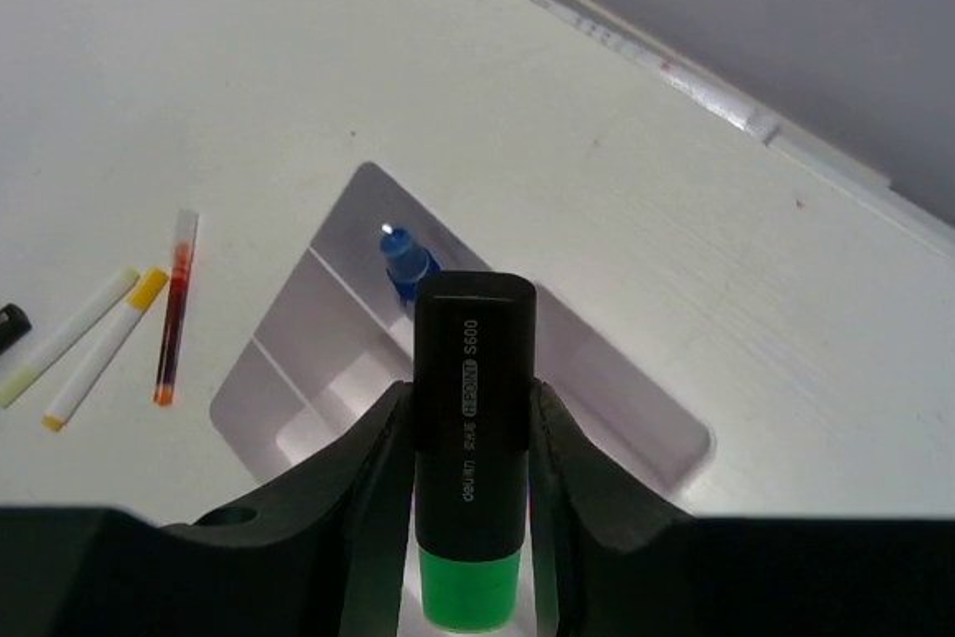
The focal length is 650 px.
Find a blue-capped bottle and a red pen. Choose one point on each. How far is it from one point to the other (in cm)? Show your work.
Blue-capped bottle: pixel (404, 264), depth ≈ 27.6 cm
Red pen: pixel (173, 306), depth ≈ 42.8 cm
Difference in the image plane ≈ 17.8 cm
Depth difference = 42.8 - 27.6 = 15.2 cm
Distance = √(difference in the image plane² + depth difference²) = √(17.8² + 15.2²) = 23.4 cm
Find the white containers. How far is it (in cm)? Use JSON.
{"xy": [305, 367], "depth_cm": 35.9}
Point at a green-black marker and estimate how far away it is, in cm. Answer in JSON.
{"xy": [475, 351], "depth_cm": 13.0}
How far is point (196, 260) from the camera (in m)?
0.45
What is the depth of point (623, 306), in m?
0.39
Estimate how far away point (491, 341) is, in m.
0.13
